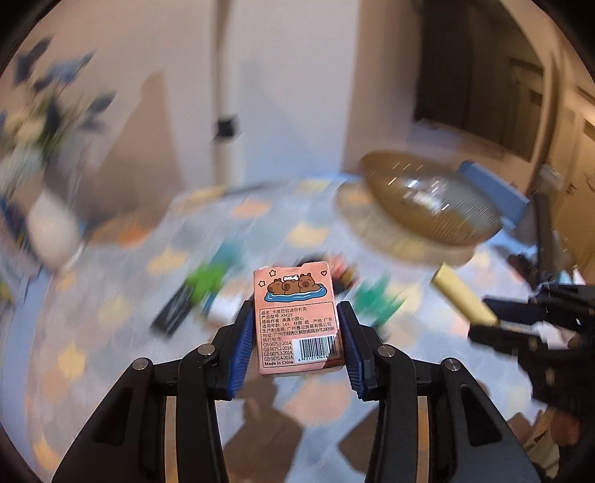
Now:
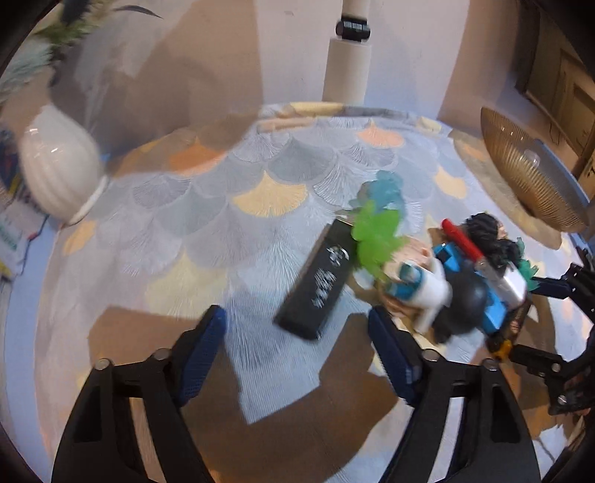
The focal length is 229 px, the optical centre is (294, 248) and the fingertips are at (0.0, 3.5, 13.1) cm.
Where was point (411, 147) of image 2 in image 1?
[275, 212]
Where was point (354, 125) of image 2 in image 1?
[233, 203]
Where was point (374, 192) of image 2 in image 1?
[217, 254]
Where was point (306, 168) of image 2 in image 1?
[189, 241]
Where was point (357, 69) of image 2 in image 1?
[232, 159]
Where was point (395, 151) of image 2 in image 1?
[257, 218]
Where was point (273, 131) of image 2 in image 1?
[179, 213]
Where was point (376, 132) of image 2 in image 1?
[248, 206]
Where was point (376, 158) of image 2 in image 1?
[237, 227]
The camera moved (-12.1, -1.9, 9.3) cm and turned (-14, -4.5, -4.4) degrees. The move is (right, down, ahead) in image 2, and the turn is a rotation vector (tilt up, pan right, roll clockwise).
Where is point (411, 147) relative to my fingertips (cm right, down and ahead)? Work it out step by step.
Match in image 1: (275, 212)
Lens distortion: too large to triangulate
Depth by eye ~ 20.7 cm
Right of the camera ~ 12.6 cm
Down from the camera ~ -10.9 cm
From the fingertips = (right, down, depth) - fingertips = (12.6, -10.9, 20.7) - (0.0, 3.5, 13.1) = (12.6, -14.4, 7.6) cm
Between the fingers? no
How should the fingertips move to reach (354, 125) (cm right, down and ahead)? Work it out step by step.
Match in image 1: (233, 203)
Lens distortion: too large to triangulate
Depth by eye ~ 21.4 cm
Right of the camera ~ 6.3 cm
Down from the camera ~ -13.2 cm
From the fingertips = (right, down, depth) - fingertips = (6.3, -13.2, 21.4) - (0.0, 3.5, 13.1) = (6.3, -16.7, 8.3) cm
Between the fingers? no
